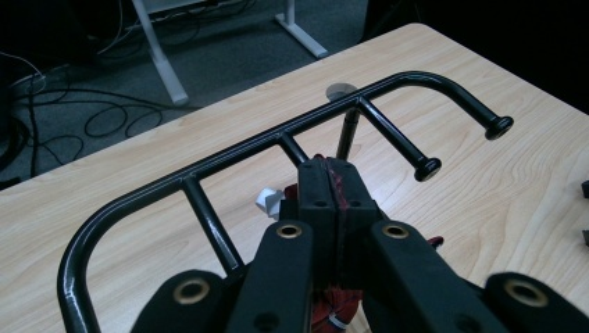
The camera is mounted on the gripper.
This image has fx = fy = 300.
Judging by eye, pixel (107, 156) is 367 millimetres from the camera.
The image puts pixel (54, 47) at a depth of 1283 millimetres.
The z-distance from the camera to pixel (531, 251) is 295 millimetres.
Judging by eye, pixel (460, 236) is 305 millimetres from the camera.
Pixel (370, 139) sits 384 millimetres from the camera.
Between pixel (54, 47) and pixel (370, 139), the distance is 1517 millimetres.
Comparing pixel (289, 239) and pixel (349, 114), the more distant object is pixel (349, 114).
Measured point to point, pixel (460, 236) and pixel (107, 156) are 411 millimetres apart.
